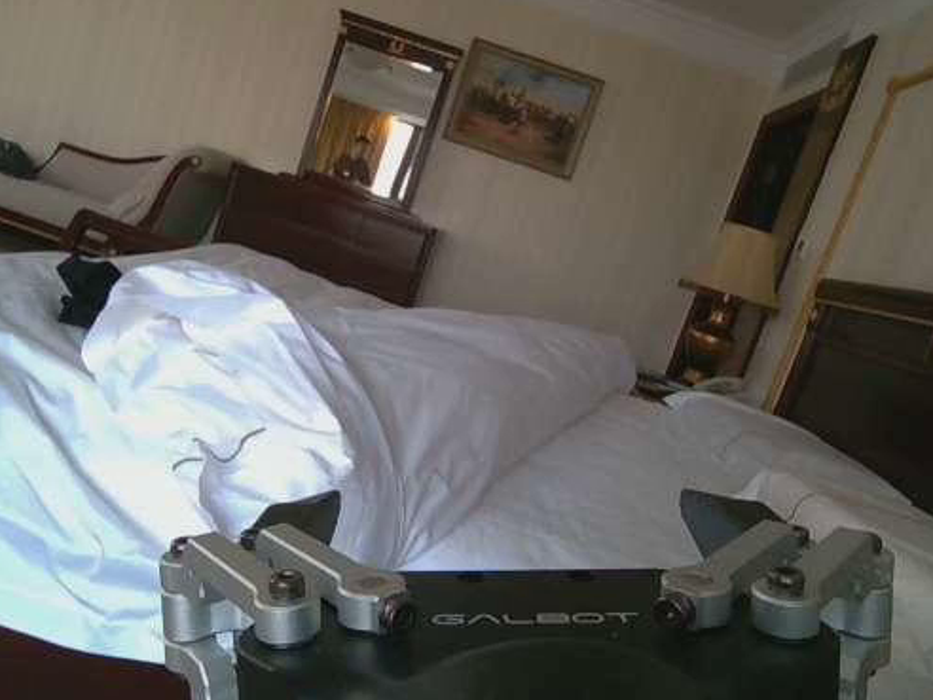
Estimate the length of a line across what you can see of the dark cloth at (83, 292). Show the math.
Real span ≈ 9.9 cm
Edge pixels: (76, 325), (91, 263)
Span in the image = sqrt((91 - 76)^2 + (325 - 263)^2) = 64 px
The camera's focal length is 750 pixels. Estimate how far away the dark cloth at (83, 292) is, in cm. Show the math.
Depth = focal length * real span / span in the image = 750 * 9.9 / 64 = 116.0 cm
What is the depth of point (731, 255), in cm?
306.1
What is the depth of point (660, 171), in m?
4.304
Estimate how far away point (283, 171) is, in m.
4.343
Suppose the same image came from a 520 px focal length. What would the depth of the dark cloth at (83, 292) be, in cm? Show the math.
Depth = focal length * real span / span in the image = 520 * 9.9 / 64 = 80.4 cm
